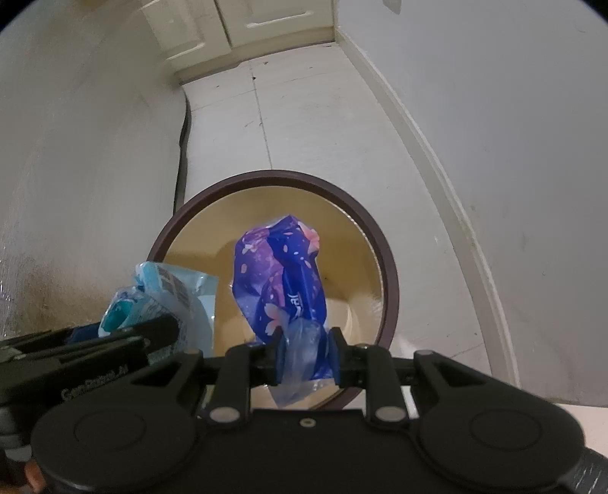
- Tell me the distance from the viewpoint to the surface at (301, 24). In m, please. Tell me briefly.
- Close to 0.659 m.
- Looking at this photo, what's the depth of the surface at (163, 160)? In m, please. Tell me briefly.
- Estimated at 0.517 m.
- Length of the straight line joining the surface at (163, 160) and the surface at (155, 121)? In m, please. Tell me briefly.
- Around 0.099 m.
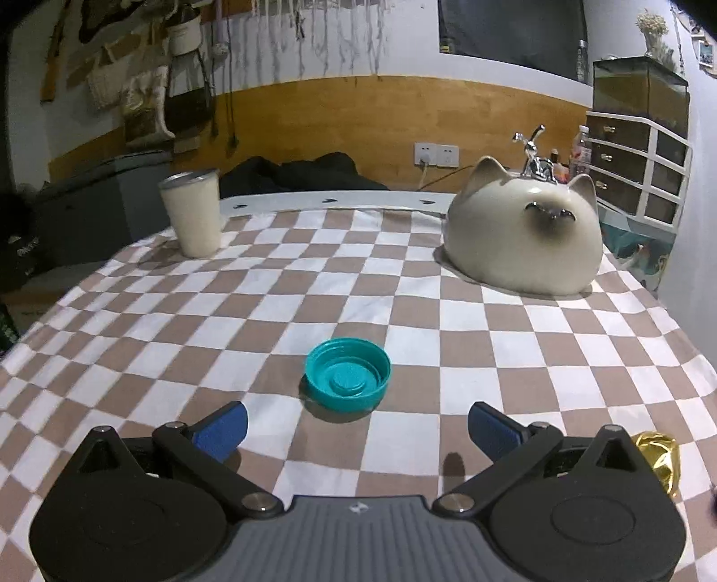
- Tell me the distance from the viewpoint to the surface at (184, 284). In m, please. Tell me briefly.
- Close to 0.319 m.
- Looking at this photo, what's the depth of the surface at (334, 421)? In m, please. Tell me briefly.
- Estimated at 0.176 m.
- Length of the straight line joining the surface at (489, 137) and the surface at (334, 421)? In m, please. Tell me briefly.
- Around 1.241 m.
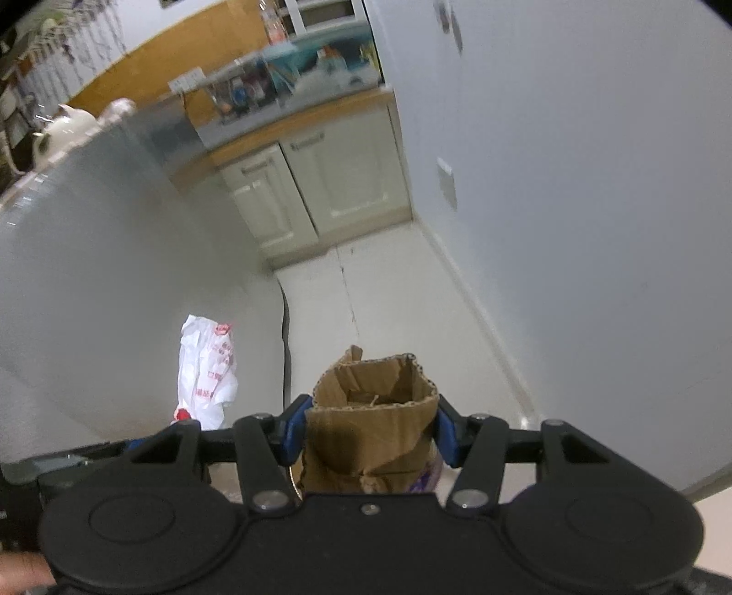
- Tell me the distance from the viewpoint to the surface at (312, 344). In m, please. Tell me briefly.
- Close to 0.950 m.
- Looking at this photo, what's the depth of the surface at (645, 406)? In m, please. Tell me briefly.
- Estimated at 0.273 m.
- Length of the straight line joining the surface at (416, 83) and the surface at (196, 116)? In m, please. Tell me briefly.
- Around 1.059 m.
